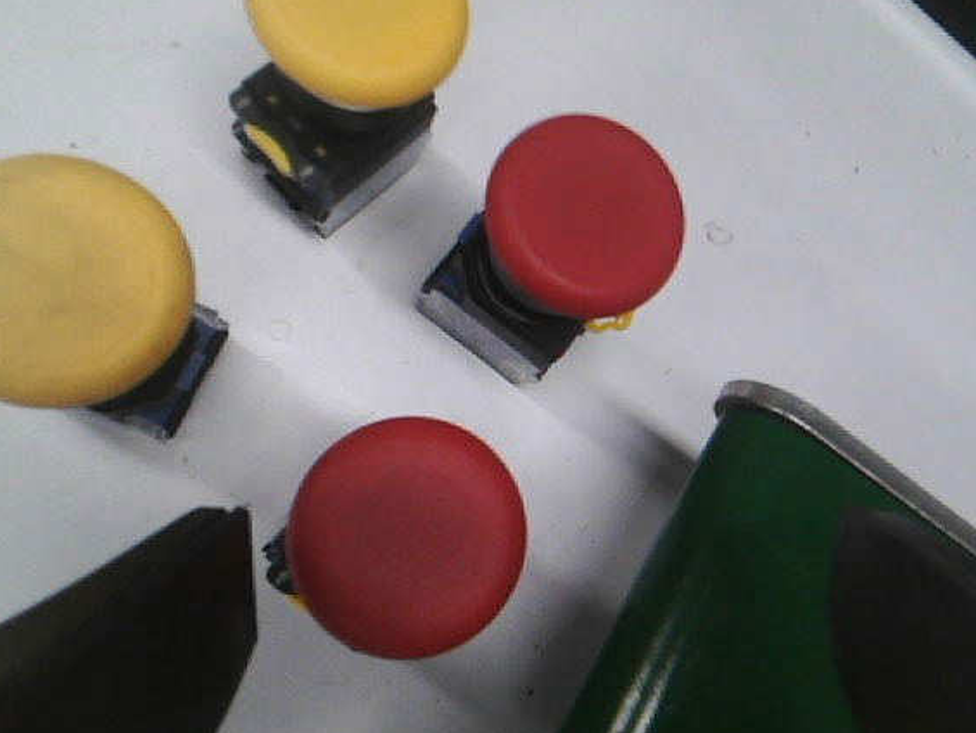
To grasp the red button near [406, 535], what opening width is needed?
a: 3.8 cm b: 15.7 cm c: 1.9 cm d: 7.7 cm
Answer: a
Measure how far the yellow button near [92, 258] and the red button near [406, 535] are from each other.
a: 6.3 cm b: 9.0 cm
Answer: a
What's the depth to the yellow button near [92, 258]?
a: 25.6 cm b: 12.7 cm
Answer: b
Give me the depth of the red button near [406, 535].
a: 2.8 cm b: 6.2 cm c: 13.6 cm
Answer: c
